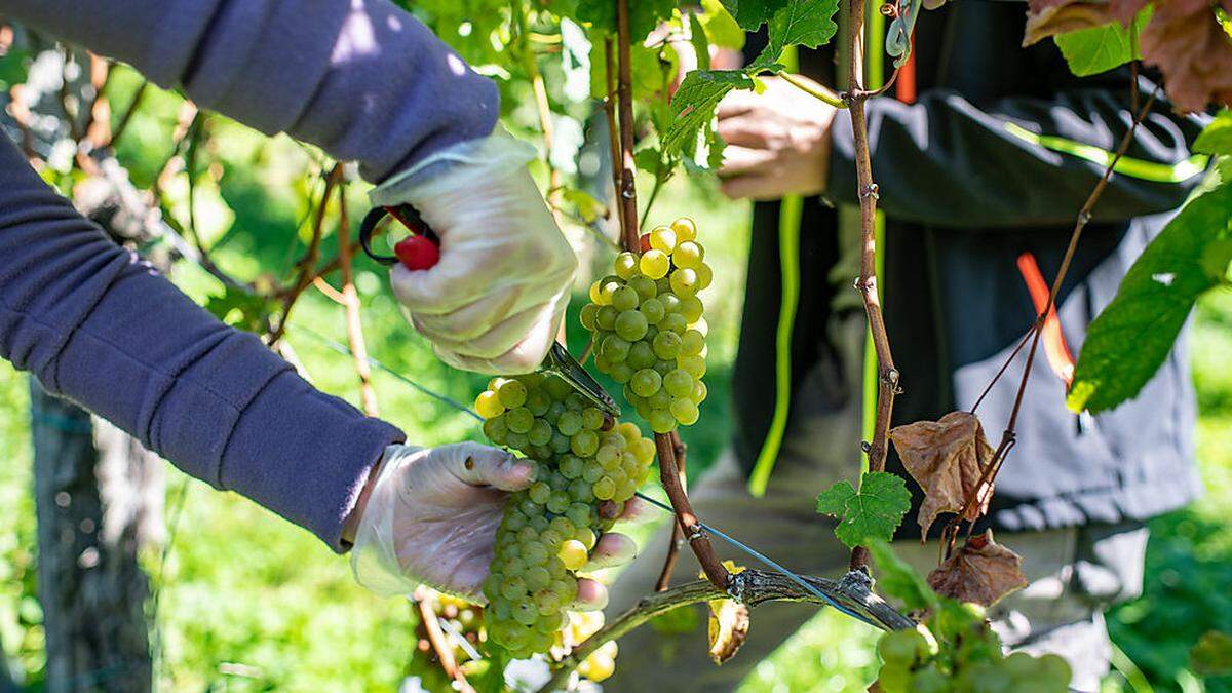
**How wide is the latex glove near (452, 522) where the fingers would close on it? (in inches) Number only.**
3.9

**Need to know the nearer one: the latex glove near (452, 522) or the brown twig near (1046, 310).**
brown twig

**How long would the green grape bunch near (552, 502) be if I held it up to a ruler? (in inches) Number only.**
6.6

**Could you tell me how far apart the green grape bunch near (552, 502) and the brown twig near (1046, 310) really are? (in inches) Number only.**
12.6

**how long the pruning shears near (431, 257) is? (in inches) Number only.**
7.7

